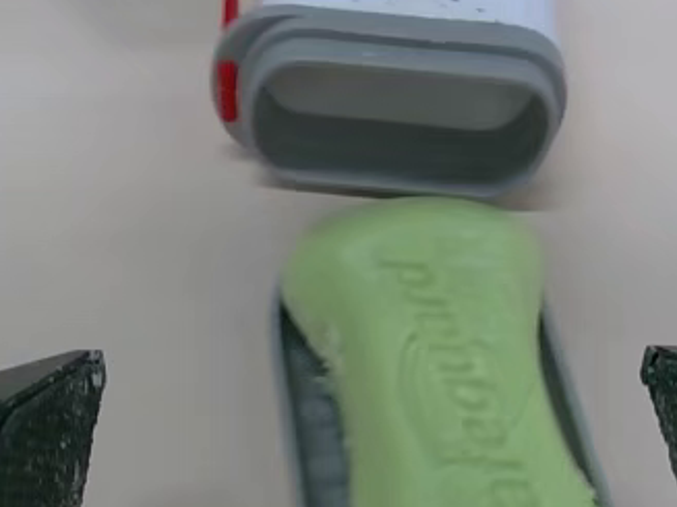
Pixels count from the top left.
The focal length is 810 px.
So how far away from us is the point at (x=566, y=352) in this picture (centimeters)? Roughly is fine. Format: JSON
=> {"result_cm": 18}
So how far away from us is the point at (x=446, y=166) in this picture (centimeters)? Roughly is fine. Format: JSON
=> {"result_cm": 19}
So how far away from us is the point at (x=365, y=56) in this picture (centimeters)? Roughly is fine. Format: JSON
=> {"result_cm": 16}
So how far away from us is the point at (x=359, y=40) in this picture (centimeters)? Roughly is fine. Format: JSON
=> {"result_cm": 16}
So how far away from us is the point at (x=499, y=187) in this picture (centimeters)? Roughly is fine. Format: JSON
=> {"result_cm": 18}
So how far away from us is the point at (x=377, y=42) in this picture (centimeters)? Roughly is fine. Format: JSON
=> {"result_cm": 16}
